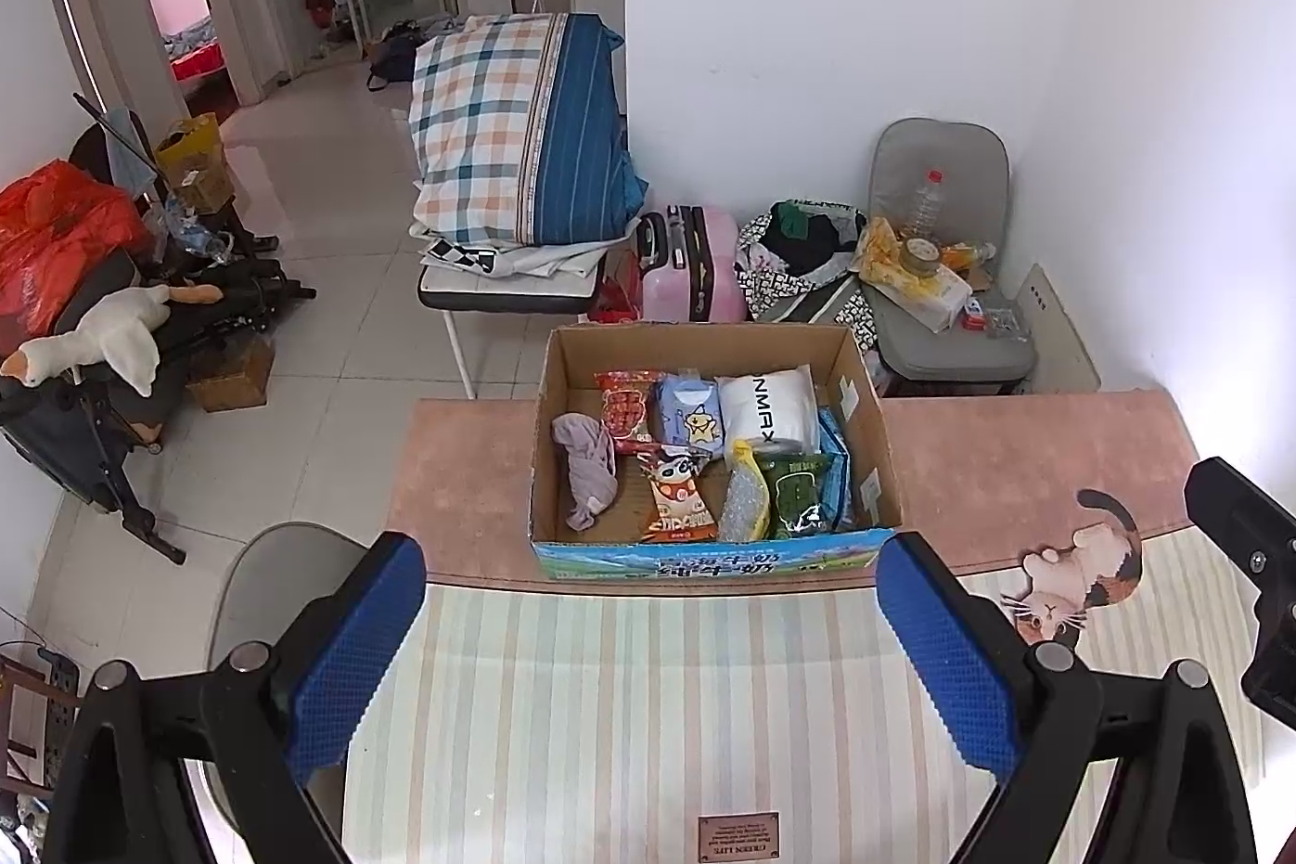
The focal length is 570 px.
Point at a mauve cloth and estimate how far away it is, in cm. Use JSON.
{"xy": [579, 433], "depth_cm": 57.4}
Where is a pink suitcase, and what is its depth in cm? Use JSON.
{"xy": [687, 244], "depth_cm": 123.7}
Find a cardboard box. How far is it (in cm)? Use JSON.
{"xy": [228, 379], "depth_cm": 148.0}
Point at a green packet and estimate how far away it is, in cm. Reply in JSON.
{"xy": [795, 479], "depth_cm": 56.5}
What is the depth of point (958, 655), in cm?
7.7
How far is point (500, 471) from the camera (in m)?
0.635
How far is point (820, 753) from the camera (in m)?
0.437
